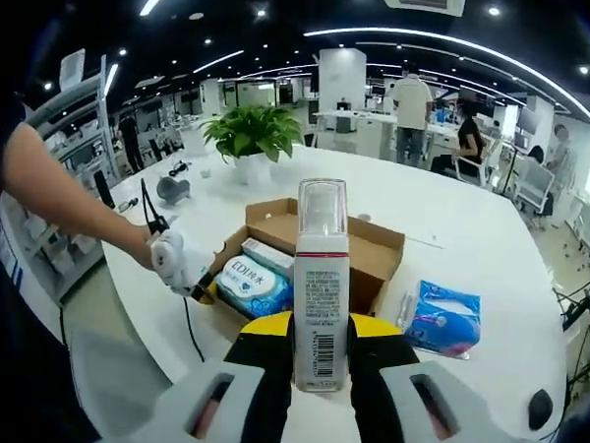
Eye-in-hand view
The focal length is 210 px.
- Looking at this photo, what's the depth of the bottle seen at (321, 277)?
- 9.7 centimetres
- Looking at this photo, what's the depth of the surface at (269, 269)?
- 38.1 centimetres
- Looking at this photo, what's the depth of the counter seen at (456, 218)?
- 53.4 centimetres
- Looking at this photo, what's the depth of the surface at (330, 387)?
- 8.4 centimetres
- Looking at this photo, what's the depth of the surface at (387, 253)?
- 37.8 centimetres
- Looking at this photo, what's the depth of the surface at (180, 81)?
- 456.0 centimetres
